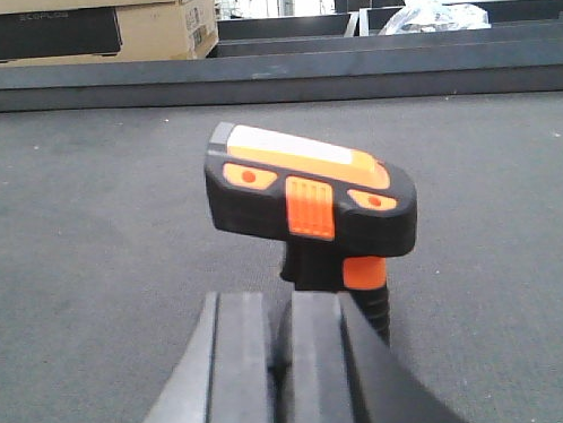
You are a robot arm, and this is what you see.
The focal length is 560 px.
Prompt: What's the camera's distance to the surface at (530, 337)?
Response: 15.4 inches

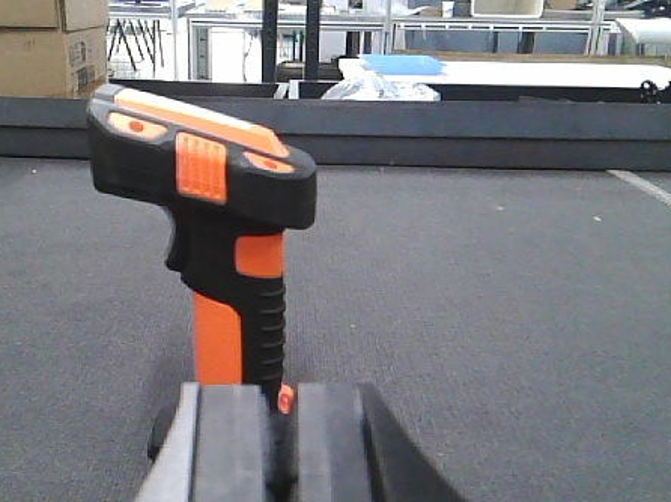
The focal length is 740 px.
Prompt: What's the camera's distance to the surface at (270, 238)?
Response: 13.0 inches

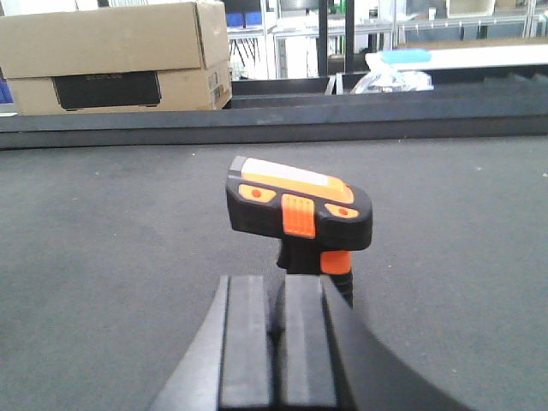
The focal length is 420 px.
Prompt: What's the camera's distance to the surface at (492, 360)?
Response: 14.0 inches

